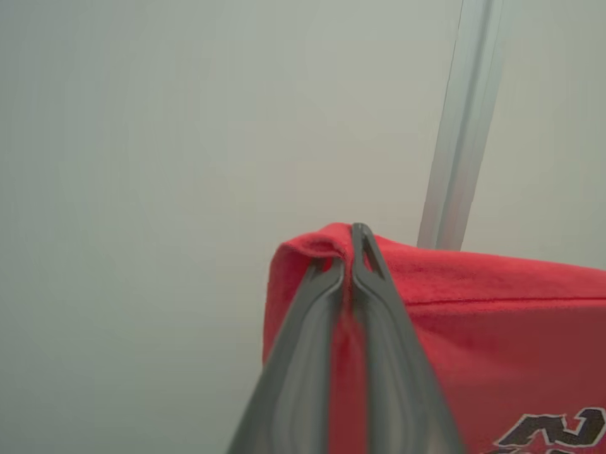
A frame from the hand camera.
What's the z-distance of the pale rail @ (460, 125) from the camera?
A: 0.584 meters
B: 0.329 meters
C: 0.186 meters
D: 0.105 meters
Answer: B
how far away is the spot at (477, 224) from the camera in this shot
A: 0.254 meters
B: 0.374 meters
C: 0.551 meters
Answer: B
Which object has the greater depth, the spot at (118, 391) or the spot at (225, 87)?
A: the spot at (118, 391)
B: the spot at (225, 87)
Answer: A
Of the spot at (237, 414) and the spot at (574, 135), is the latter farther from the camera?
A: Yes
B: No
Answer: B
